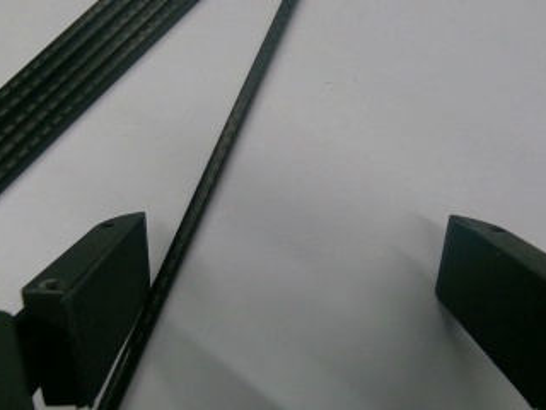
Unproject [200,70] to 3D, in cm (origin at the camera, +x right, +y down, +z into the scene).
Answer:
(-2.7, -4.9, 13.4)

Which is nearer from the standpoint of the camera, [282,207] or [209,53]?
[282,207]

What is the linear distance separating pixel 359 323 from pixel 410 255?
26 mm

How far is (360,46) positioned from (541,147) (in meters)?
0.07

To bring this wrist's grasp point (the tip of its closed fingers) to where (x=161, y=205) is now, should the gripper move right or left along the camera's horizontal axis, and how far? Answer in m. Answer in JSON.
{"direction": "left", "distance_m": 0.038}

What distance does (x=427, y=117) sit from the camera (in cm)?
13.1

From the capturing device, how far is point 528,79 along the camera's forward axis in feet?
0.46

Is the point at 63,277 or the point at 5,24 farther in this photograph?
the point at 5,24

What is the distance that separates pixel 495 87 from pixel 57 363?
15.6 cm

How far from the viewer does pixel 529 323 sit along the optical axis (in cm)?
6.7

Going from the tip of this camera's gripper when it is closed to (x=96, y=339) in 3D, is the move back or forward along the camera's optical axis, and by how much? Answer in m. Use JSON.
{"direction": "back", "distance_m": 0.048}

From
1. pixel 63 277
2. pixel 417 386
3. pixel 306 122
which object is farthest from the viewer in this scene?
pixel 306 122

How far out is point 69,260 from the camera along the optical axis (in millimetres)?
66

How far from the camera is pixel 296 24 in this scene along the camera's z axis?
14.5 centimetres

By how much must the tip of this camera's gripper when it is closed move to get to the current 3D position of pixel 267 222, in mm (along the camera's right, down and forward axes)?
(-6, -1, 0)

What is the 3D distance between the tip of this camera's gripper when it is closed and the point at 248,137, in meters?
0.03

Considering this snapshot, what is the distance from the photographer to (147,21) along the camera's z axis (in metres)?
0.14

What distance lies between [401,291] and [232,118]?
7.7cm

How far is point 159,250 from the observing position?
10.8 centimetres

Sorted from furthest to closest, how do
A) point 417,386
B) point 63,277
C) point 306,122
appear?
point 306,122, point 417,386, point 63,277

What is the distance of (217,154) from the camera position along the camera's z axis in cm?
12.1

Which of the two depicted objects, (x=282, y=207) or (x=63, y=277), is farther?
(x=282, y=207)

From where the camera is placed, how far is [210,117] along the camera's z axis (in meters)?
0.13

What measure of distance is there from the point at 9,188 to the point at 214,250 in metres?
0.07

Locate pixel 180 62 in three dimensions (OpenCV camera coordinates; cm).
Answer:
(-3.4, -5.3, 13.5)

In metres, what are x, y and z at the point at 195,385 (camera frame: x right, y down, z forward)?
(-0.021, 0.048, 0.098)
